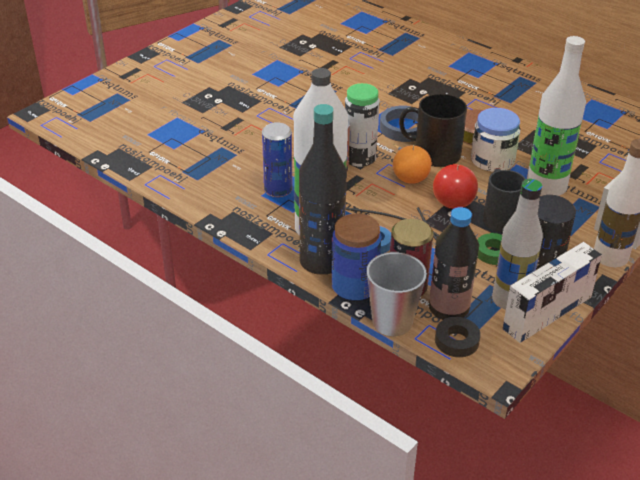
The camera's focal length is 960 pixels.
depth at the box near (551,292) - 1.46 metres
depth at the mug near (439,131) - 1.79 metres
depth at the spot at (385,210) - 1.74 metres
